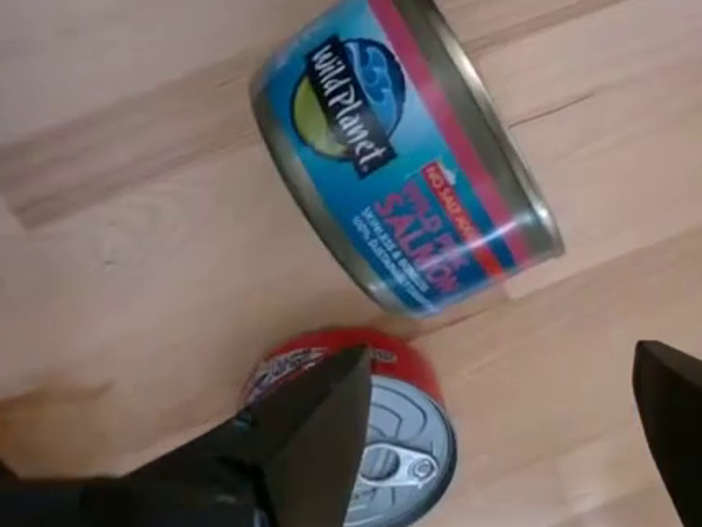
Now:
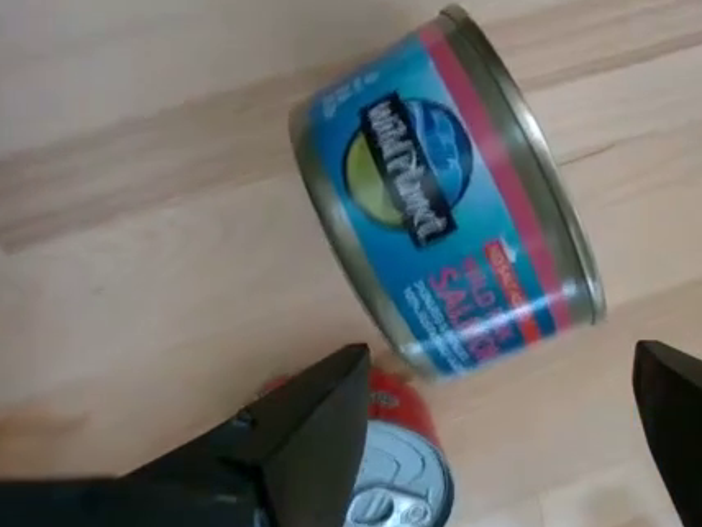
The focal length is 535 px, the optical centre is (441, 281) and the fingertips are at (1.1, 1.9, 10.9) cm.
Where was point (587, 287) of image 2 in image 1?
[536, 214]
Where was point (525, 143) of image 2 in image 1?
[455, 72]
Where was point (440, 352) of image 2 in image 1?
[400, 283]
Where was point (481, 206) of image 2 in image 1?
[416, 132]
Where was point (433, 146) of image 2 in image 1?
[369, 80]
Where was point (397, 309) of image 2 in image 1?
[351, 241]
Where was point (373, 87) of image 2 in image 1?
[317, 35]
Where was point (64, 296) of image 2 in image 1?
[81, 269]
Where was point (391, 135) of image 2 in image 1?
[332, 75]
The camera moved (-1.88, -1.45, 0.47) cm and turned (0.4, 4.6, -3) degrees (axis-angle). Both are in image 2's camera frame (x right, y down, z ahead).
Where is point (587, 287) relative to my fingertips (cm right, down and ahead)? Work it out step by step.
Same point in image 1: (536, 214)
Lens distortion: small
Corrected for the turn = (536, 214) rotated by (-0.4, -4.6, 3) degrees = (495, 222)
Disparity in x = 495 - 587 = -92 px
Pixels from centre = 495 - 441 = 54 px
Depth = (focal length · move right - pixels from centre · move ahead) / disparity = (535 · (-1.88) - 54 · 0.47) / (-92) = (-1005.8 - 25.38) / (-92) = -1031.18 / (-92) = 11.2 cm
Right of the camera = (x - centre x) · depth / focal length = (587 - 441) · 11.2 / 535 = 3.1 cm
Down from the camera = (y - centre y) · depth / focal length = (287 - 281) · 11.2 / 535 = 0.1 cm
From the fingertips = (right, down, depth) - fingertips = (3.1, 0.1, 11.2) - (1.1, 1.9, 10.9) = (2.0, -1.8, 0.3) cm
Between the fingers? maybe
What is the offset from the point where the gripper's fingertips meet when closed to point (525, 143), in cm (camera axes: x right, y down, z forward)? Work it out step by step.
Same point in image 1: (455, 72)
Lens distortion: small
Corrected for the turn = (455, 72) rotated by (-0.4, -4.6, 3) degrees = (423, 76)
Disparity in x = 423 - 525 = -102 px
Pixels from centre = 423 - 441 = -18 px
Depth = (focal length · move right - pixels from centre · move ahead) / disparity = (535 · (-1.88) - (-18) · 0.47) / (-102) = (-1005.8 - (-8.46)) / (-102) = -997.34 / (-102) = 9.8 cm
Right of the camera = (x - centre x) · depth / focal length = (525 - 441) · 9.8 / 535 = 1.5 cm
Down from the camera = (y - centre y) · depth / focal length = (143 - 281) · 9.8 / 535 = -2.5 cm
From the fingertips = (right, down, depth) - fingertips = (1.5, -2.5, 9.8) - (1.1, 1.9, 10.9) = (0.4, -4.4, -1.1) cm
Between the fingers? no
